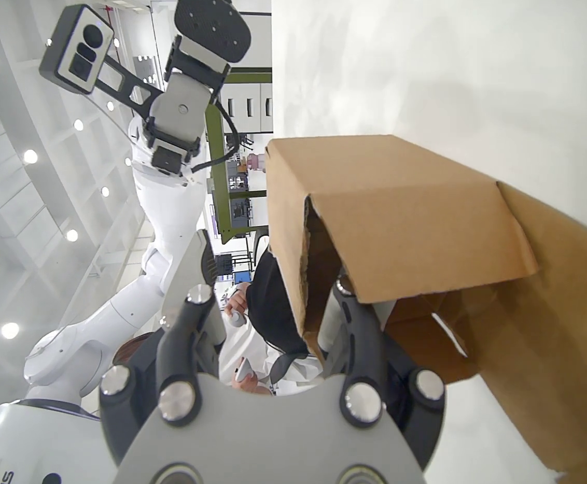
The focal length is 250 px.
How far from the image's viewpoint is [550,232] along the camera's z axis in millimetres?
79

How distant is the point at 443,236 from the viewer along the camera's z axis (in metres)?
0.085

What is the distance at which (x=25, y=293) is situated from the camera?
325.8 cm

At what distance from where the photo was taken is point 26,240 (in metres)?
3.344

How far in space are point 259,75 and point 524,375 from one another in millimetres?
862

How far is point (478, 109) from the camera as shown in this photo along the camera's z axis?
0.095 m

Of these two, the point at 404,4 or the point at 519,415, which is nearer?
the point at 519,415

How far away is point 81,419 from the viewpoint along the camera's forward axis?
368 millimetres

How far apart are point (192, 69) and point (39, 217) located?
17.103ft

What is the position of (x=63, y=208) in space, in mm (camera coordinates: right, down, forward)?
(-4036, -586, 3971)

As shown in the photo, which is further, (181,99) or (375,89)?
(181,99)

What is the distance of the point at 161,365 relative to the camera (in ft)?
0.211

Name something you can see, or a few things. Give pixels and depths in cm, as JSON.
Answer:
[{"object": "carton", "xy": [399, 200], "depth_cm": 8.9}]

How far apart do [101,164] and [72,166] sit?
2.343 ft

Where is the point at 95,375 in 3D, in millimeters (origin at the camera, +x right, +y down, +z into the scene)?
(-402, 274, 476)

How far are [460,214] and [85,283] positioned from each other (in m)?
5.688

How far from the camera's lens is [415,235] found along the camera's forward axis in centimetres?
8.3

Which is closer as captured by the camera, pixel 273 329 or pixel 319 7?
pixel 319 7
